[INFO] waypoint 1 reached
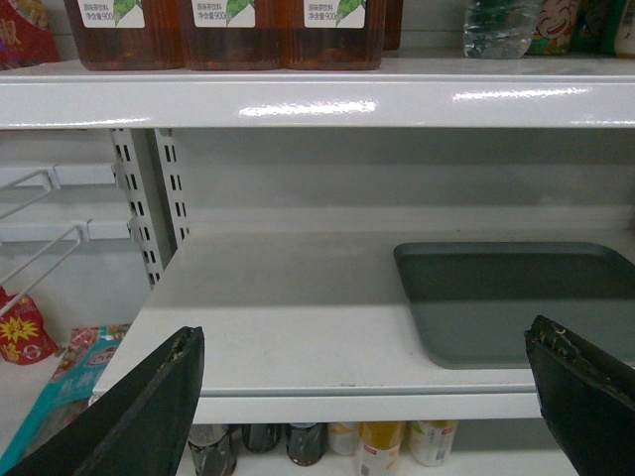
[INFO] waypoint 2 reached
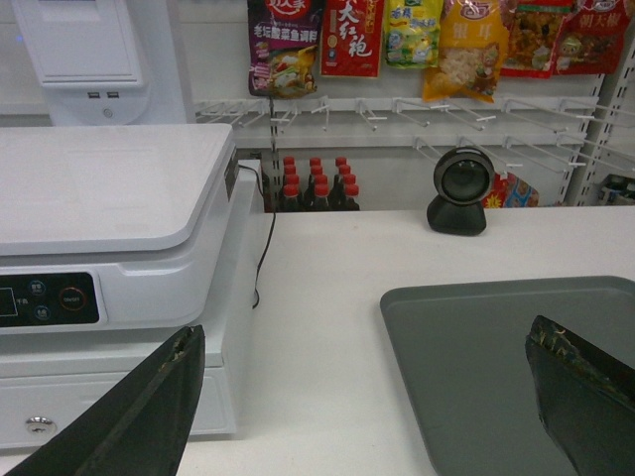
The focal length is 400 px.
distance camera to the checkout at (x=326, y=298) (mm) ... 510
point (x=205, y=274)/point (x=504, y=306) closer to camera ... point (x=205, y=274)
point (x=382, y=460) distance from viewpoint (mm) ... 325
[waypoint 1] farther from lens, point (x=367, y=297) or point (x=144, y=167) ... point (x=144, y=167)
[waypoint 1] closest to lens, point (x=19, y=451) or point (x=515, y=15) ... point (x=515, y=15)
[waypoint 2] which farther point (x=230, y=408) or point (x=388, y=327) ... point (x=388, y=327)
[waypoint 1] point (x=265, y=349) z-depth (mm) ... 453
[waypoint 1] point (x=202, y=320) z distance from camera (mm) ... 497
